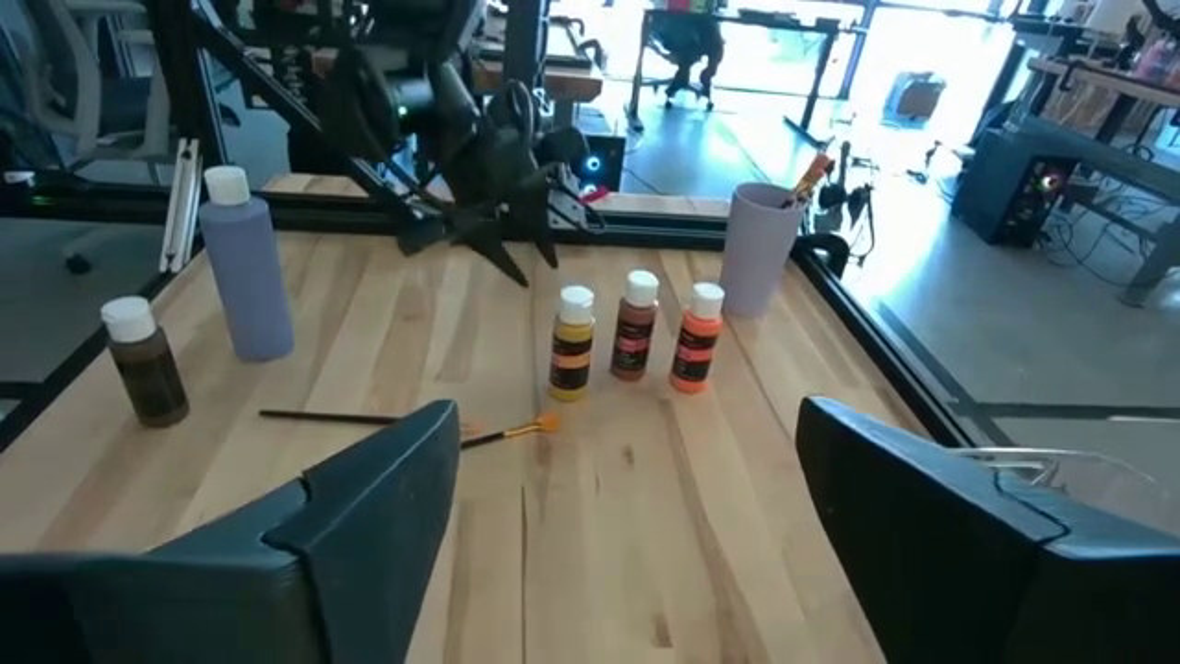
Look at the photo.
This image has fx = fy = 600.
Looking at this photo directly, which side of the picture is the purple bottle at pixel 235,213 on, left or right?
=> left
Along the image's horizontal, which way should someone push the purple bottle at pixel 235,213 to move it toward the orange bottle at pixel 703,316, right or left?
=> right
